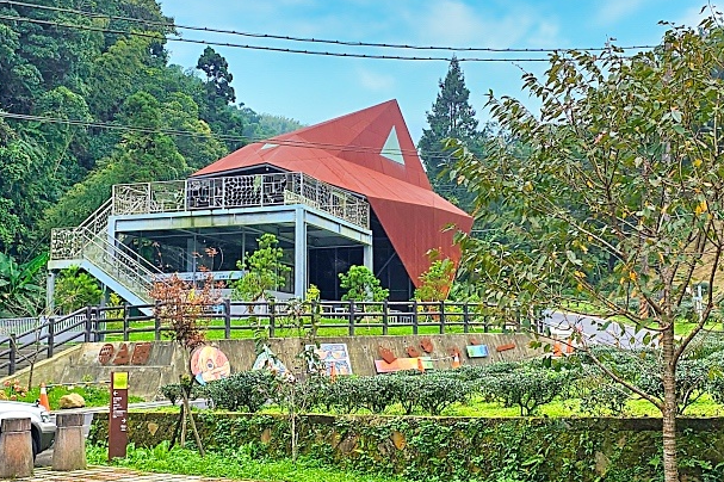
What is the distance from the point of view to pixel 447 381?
35.8ft

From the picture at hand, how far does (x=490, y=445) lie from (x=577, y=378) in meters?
1.32

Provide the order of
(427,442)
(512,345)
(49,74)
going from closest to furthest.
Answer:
(427,442), (512,345), (49,74)

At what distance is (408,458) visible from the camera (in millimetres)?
9647

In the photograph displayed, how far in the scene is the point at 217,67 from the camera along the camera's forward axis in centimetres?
6870

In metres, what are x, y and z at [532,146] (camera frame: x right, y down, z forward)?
(1.45, -0.81, 8.05)

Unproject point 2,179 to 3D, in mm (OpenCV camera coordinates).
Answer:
(-15471, -2644, 39571)

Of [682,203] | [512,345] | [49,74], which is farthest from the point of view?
[49,74]

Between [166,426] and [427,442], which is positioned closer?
[427,442]

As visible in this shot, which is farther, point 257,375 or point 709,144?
point 257,375

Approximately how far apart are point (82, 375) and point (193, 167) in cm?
2803

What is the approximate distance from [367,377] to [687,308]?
183 inches

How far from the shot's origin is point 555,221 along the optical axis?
25.0ft

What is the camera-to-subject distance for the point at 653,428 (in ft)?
26.4

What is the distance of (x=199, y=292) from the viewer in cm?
2253

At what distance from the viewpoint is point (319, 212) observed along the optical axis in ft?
102

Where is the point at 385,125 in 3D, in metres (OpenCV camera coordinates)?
(1.09, -5.36, 43.76)

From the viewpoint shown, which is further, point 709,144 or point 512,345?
point 512,345

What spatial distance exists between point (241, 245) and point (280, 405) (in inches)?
1052

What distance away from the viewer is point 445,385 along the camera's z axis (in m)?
10.8

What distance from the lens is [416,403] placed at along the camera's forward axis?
35.9 ft

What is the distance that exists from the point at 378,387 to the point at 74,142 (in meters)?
38.5

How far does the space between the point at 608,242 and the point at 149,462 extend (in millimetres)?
6379
